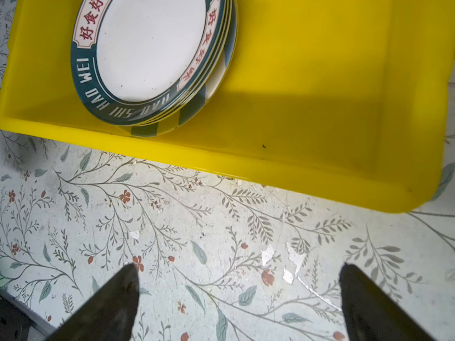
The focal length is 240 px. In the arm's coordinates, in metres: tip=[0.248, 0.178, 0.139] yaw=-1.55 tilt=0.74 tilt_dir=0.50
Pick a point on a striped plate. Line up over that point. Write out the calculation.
Striped plate: at (193, 112)
Going straight down, the gripper lands at: (295, 228)
Gap right in the image: about -0.089 m
Gap up in the image: about 0.102 m
Image right, in the arm's axes = (cos(yaw), sin(yaw)) = (cos(-1.55), sin(-1.55)) = (0.021, -1.000)
Image up, in the arm's axes = (-sin(yaw), cos(yaw)) = (1.000, 0.021)
Move = gap right * image right + gap up * image up = -0.089 * (0.021, -1.000) + 0.102 * (1.000, 0.021) = (0.100, 0.091) m
New position = tip + move = (0.248, 0.178) + (0.100, 0.091) = (0.348, 0.269) m
Distance to move = sqrt(0.100^2 + 0.091^2) = 0.135 m
Lined up already (within 0.02 m)? 0.135 >= 0.02, so no
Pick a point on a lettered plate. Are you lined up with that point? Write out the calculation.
Lettered plate: at (149, 34)
Going straight down, the gripper lands at: (295, 228)
Gap right in the image: about -0.139 m
Gap up in the image: about 0.186 m
Image right, in the arm's axes = (cos(yaw), sin(yaw)) = (cos(-1.55), sin(-1.55)) = (0.021, -1.000)
Image up, in the arm's axes = (-sin(yaw), cos(yaw)) = (1.000, 0.021)
Move = gap right * image right + gap up * image up = -0.139 * (0.021, -1.000) + 0.186 * (1.000, 0.021) = (0.183, 0.143) m
New position = tip + move = (0.248, 0.178) + (0.183, 0.143) = (0.431, 0.321) m
Distance to move = sqrt(0.183^2 + 0.143^2) = 0.232 m
Lined up (within 0.02 m)? 0.232 >= 0.02, so no
